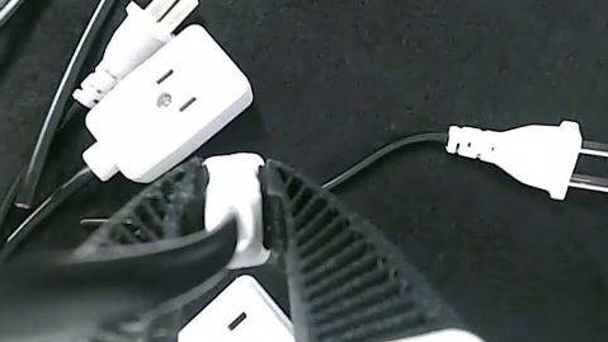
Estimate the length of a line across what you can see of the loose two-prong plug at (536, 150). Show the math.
True size ≈ 2.0 cm
Edges: (535, 125), (538, 189)
Size in the image = sqrt((538 - 535)^2 + (189 - 125)^2) = 64 px
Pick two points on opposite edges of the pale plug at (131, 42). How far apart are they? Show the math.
True size ≈ 1.4 cm
Edges: (117, 28), (146, 58)
Size in the image = sqrt((146 - 117)^2 + (58 - 28)^2) = 42 px
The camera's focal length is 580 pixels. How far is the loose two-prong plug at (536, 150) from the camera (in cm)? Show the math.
Distance from the camera = focal length * true size / size in the image = 580 * 2.0 / 64 = 18.1 cm
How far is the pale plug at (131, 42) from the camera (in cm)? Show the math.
Distance from the camera = focal length * true size / size in the image = 580 * 1.4 / 42 = 19.3 cm
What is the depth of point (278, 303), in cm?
18.1
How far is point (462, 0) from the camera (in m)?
0.21
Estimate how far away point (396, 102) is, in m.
0.20
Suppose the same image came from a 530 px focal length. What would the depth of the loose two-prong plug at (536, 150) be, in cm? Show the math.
Distance from the camera = focal length * true size / size in the image = 530 * 2.0 / 64 = 16.6 cm
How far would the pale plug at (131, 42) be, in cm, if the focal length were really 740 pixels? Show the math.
Distance from the camera = focal length * true size / size in the image = 740 * 1.4 / 42 = 24.7 cm
